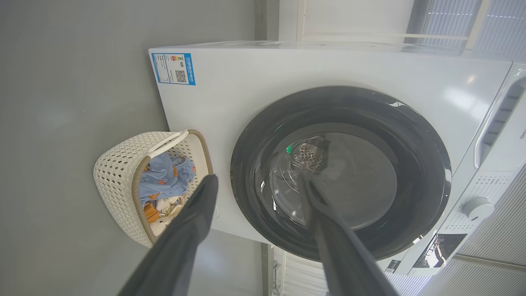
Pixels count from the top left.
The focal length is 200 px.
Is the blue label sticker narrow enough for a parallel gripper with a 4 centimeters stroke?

no

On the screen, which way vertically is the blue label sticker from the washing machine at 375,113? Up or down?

up

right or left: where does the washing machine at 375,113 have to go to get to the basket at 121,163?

left

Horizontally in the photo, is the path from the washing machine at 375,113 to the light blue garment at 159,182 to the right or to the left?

left

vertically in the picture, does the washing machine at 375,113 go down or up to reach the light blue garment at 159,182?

down

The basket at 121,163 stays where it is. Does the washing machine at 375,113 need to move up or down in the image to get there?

down

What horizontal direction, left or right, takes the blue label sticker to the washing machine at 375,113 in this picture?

right

